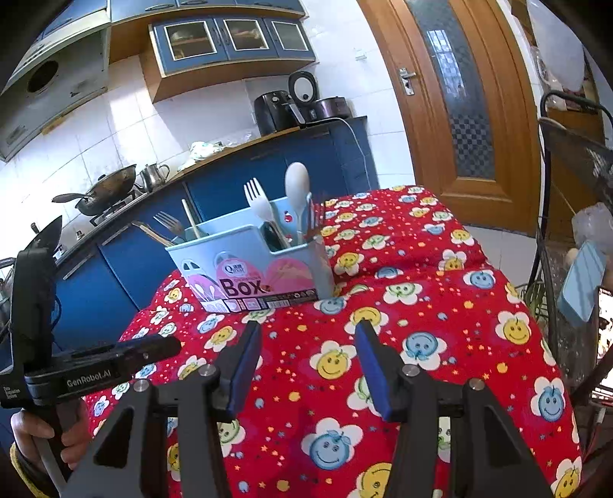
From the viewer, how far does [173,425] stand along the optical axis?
0.156 metres

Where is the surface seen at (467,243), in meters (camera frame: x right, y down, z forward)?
(0.208, -0.030, 0.254)

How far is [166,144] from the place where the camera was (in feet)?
3.297

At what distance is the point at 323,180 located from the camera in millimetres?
1204

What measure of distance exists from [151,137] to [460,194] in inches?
72.70

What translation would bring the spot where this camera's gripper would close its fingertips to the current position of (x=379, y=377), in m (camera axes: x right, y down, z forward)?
(0.027, 0.006, -0.050)

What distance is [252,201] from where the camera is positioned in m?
0.268

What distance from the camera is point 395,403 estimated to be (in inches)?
2.56

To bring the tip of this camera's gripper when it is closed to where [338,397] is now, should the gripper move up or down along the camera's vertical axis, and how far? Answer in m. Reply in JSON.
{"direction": "down", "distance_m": 0.060}

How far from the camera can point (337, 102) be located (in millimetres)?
1223

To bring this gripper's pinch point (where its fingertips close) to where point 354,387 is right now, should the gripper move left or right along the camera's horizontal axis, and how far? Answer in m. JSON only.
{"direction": "right", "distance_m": 0.034}

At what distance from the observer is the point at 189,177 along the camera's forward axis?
0.724 metres

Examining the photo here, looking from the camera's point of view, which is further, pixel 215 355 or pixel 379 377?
pixel 215 355

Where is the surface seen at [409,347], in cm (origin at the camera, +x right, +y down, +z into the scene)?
(8.2, 6.5, 16.8)

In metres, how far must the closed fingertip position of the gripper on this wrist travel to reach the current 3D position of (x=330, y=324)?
0.096

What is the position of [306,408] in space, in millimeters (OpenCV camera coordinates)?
(-1, 106, 153)

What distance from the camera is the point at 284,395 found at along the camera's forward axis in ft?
0.554

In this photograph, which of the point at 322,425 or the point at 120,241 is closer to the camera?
the point at 322,425

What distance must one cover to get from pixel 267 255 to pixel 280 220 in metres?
0.062

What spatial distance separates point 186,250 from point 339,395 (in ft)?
0.735

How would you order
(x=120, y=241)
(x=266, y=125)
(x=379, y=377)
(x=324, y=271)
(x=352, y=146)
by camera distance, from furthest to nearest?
1. (x=352, y=146)
2. (x=266, y=125)
3. (x=120, y=241)
4. (x=324, y=271)
5. (x=379, y=377)

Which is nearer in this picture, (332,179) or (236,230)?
(236,230)

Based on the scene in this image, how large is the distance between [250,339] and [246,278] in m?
0.161

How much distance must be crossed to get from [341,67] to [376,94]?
1.076ft

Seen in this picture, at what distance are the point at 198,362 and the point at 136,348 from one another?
0.339 ft

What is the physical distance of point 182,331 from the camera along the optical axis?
0.282 meters

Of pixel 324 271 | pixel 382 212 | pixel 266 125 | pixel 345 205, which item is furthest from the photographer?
pixel 266 125
